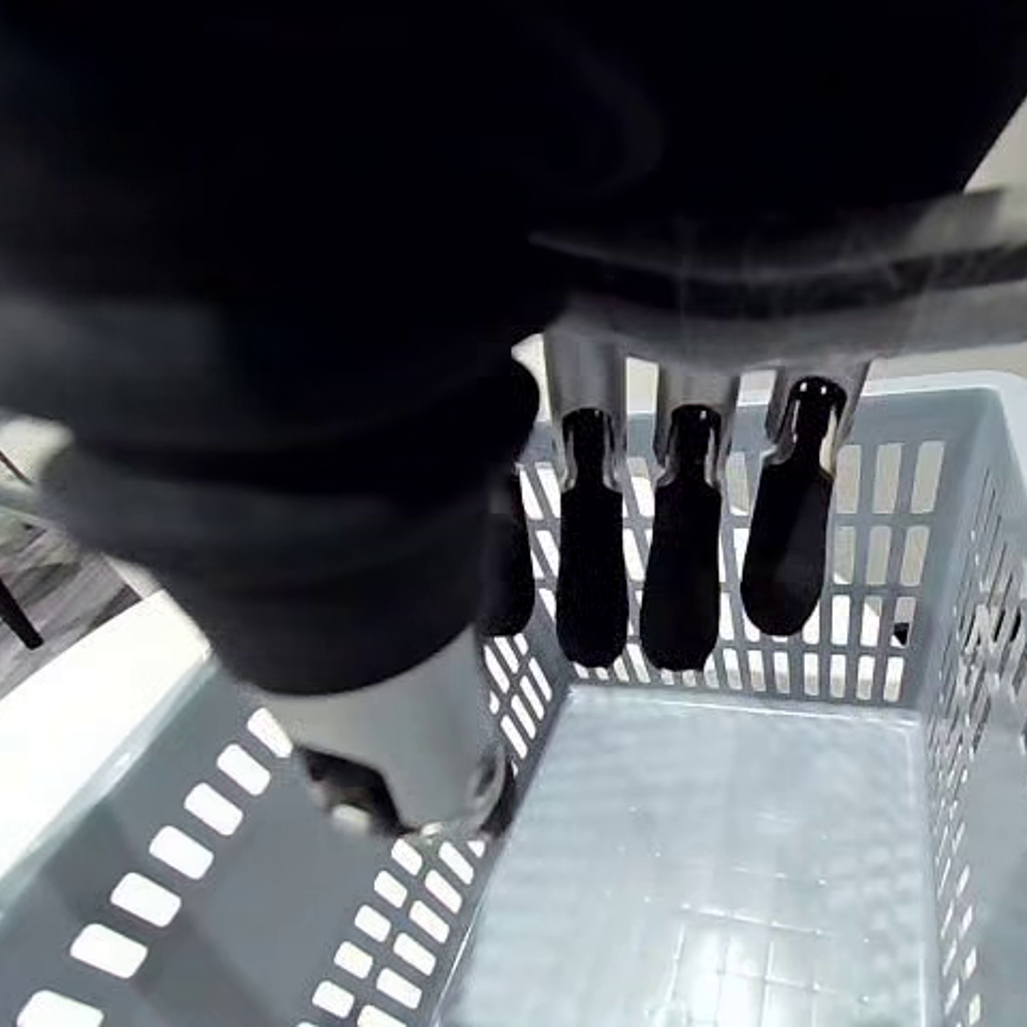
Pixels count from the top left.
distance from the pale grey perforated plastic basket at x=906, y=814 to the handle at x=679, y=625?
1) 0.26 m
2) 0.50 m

1)

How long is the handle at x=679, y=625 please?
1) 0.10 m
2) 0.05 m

2)

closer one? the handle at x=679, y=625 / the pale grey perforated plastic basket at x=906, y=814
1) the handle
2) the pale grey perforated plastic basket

1)

